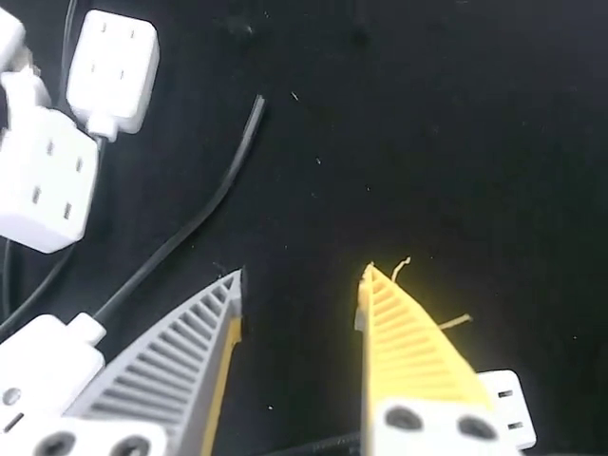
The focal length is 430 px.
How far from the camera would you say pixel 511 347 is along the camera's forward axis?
20.8cm

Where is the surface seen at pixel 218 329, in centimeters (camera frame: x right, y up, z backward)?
(-1.8, -2.5, -10.2)

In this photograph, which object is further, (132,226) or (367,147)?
(367,147)

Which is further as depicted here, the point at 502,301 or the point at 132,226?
the point at 502,301

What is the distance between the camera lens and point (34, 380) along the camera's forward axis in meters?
0.139

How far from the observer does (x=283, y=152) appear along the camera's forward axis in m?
0.224

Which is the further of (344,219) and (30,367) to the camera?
(344,219)

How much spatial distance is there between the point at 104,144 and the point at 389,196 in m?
0.142

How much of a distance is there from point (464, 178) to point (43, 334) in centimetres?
21.5

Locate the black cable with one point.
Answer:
(191, 223)

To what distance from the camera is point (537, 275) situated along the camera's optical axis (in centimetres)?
22.9

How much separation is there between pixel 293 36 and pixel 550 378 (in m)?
0.228

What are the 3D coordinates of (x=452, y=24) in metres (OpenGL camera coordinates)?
(0.109, 0.135, -0.297)

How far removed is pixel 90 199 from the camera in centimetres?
17.4

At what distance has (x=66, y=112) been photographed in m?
0.192

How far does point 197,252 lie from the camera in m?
0.192

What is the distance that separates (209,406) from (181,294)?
0.321ft

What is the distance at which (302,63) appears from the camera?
9.93 inches
